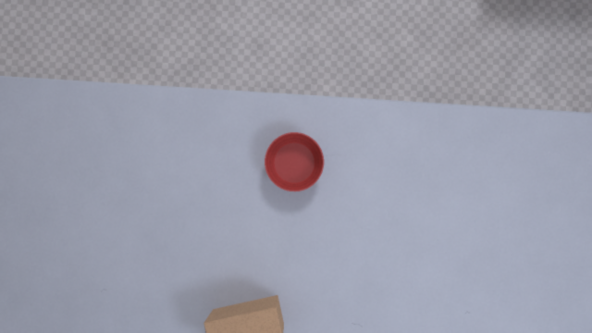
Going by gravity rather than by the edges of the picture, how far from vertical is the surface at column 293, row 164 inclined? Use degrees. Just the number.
90
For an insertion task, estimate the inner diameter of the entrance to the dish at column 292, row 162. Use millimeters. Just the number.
58
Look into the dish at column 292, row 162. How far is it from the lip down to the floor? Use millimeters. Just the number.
19
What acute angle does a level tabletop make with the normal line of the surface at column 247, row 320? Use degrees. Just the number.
90
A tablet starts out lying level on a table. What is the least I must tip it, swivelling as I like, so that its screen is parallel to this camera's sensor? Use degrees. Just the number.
3
